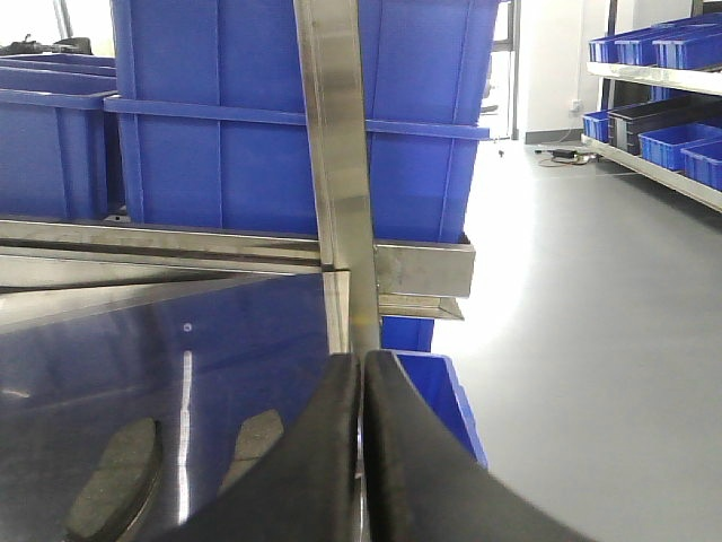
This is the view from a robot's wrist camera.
Of the surface at (385,163) and the surface at (619,446), the shallower in depth is the surface at (385,163).
The surface at (76,60) lies at roughly one hundred nine centimetres from the camera.
Of the surface at (373,491) and the surface at (245,172), the camera is closer to the surface at (373,491).
Out of the surface at (703,287) and the surface at (125,60), closest to the camera is the surface at (125,60).
The straight-line distance between the surface at (125,60) and the surface at (703,287) is two hundred fifty centimetres.
